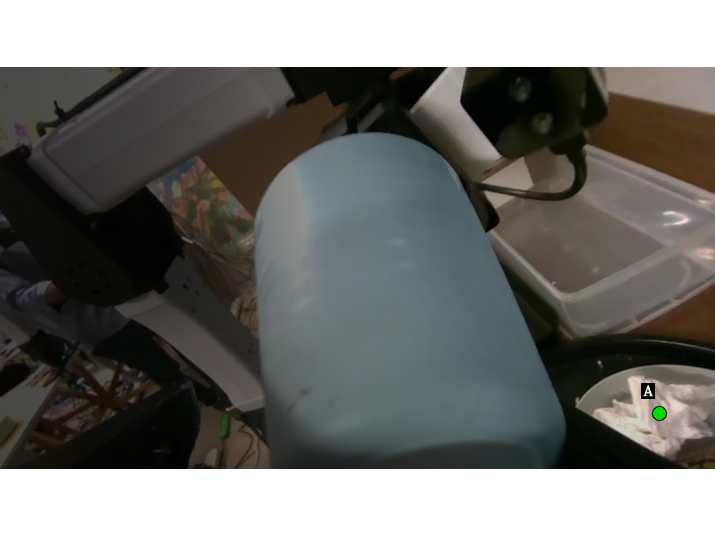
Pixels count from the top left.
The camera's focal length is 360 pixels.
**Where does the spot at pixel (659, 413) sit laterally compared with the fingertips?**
Right by 0.275m.

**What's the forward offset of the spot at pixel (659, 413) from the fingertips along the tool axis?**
About 0.171m.

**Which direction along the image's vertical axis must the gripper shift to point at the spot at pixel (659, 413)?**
Down.

